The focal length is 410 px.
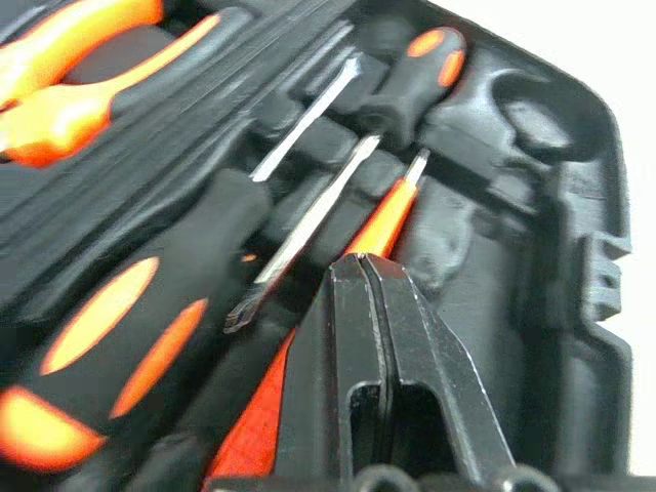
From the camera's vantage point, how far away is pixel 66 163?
0.095 meters

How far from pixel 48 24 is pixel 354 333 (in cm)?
12.9

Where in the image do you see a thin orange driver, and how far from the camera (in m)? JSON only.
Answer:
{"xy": [386, 216], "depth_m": 0.118}

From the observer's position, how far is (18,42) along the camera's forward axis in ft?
0.365

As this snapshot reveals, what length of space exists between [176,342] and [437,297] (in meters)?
0.068

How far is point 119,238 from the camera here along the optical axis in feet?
0.305

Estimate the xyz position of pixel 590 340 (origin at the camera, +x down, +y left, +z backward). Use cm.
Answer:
(2.5, -7.2, -10.9)

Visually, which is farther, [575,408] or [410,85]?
[410,85]

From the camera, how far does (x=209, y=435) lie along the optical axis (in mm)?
86

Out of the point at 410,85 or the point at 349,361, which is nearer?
the point at 349,361

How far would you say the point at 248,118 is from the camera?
125 mm

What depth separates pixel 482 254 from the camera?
14.0cm

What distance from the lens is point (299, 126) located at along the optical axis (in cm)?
13.1

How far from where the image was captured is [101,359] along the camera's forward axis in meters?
0.076

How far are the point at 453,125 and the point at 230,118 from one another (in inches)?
3.27

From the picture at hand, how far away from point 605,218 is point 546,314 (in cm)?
4.9

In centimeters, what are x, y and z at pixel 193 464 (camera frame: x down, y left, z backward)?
(4.2, 2.6, -7.8)

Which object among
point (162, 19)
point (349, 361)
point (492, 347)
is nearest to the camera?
point (349, 361)
